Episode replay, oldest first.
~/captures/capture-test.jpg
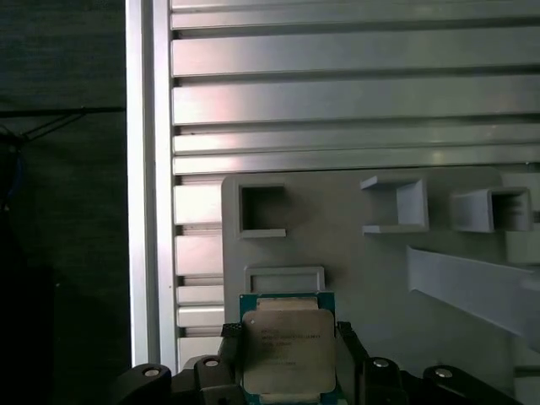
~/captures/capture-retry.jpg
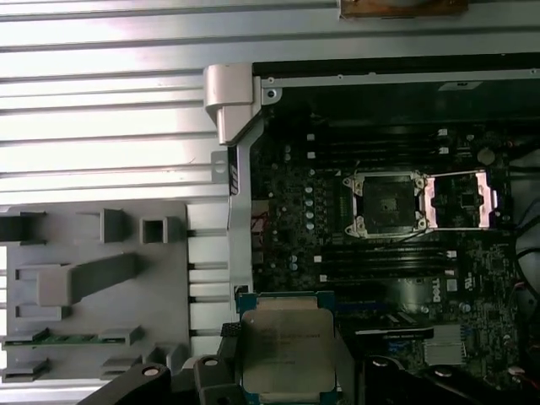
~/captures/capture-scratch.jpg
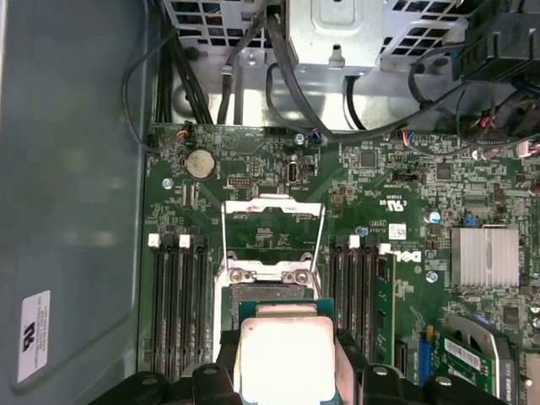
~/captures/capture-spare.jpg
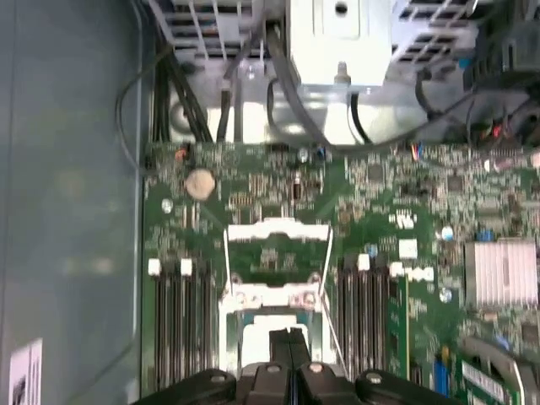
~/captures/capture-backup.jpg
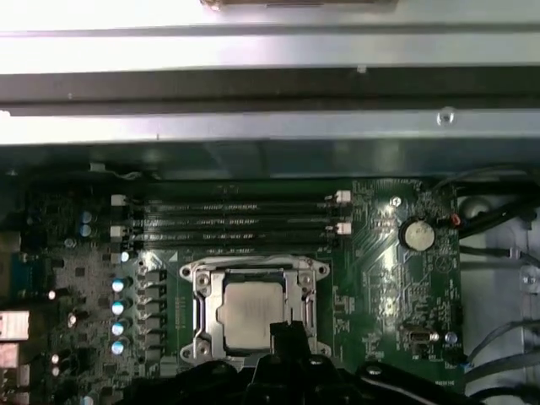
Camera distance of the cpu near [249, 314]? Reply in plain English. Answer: Maybe 8.7 in.
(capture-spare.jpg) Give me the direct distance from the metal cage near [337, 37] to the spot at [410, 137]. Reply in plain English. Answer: approx 4.0 in
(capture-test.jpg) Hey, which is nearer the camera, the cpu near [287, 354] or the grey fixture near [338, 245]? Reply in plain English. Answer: The cpu is closest.
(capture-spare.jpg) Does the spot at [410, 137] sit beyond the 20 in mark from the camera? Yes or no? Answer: no
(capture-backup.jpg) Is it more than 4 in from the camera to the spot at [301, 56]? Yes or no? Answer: yes
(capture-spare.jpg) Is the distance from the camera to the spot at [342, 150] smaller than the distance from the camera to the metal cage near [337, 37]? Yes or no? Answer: no
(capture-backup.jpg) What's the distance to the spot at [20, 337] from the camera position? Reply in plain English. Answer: Somewhere near 7.9 in.
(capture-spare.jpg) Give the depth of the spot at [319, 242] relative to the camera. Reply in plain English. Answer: It's about 9.2 in away.
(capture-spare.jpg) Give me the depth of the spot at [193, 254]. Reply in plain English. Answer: Looks like 9.1 in.
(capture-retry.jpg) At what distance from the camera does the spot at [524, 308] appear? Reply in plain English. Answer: Around 15.1 in.
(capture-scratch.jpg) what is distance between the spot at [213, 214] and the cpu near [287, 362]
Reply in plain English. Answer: Estimated: 4.8 in.
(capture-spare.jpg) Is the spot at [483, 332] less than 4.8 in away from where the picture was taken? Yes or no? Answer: no
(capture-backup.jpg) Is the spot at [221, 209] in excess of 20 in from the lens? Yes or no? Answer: no
